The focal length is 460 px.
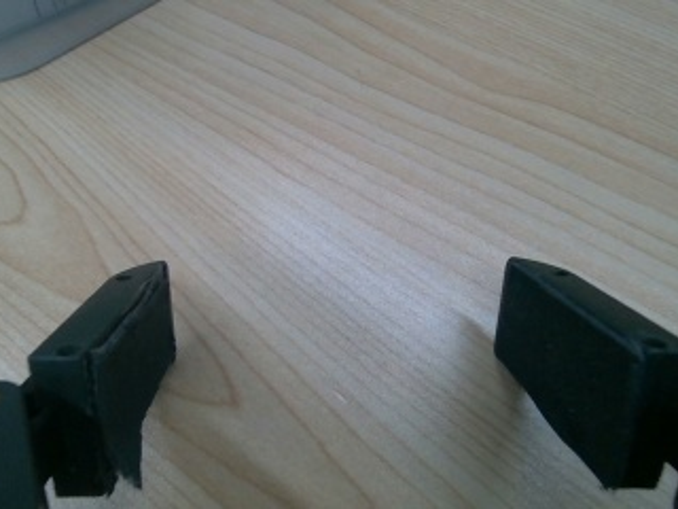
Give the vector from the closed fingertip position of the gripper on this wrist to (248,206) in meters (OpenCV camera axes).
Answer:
(-0.023, -0.019, 0.009)

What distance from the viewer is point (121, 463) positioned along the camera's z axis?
0.062 metres

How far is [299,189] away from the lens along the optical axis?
12.6cm

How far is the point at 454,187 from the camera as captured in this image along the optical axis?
5.14 inches

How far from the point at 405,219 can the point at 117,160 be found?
82 mm

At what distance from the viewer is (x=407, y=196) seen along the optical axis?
128mm

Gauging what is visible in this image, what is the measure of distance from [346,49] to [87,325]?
130 mm

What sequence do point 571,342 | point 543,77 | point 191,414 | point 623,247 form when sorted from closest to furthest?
point 571,342
point 191,414
point 623,247
point 543,77

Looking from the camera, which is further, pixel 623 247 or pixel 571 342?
pixel 623 247

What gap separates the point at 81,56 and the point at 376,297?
0.127m

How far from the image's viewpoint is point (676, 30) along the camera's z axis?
17.4 cm

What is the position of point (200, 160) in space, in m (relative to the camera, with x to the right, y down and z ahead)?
(-0.040, -0.027, 0.128)

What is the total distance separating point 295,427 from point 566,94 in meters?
0.133

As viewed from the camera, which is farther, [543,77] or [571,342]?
[543,77]

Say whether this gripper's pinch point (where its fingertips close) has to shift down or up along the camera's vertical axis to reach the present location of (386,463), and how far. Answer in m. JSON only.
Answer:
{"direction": "down", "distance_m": 0.035}

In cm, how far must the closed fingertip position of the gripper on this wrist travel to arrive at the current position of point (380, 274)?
1.2

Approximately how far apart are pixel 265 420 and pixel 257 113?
0.090 metres

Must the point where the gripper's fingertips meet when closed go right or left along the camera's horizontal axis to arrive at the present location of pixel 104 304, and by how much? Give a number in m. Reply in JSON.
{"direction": "left", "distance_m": 0.035}

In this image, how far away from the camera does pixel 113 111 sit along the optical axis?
0.443 feet

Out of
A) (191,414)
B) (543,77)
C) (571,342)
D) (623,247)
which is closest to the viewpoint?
(571,342)

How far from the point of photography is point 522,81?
15.5 centimetres

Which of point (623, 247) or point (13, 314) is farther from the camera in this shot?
point (623, 247)

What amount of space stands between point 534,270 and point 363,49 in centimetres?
10.7

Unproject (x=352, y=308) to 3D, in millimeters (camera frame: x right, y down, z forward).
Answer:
(3, 13, 110)

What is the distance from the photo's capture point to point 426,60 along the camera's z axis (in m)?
0.157

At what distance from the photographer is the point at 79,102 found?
0.136m

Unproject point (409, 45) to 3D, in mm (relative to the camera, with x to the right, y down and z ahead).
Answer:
(24, -72, 160)
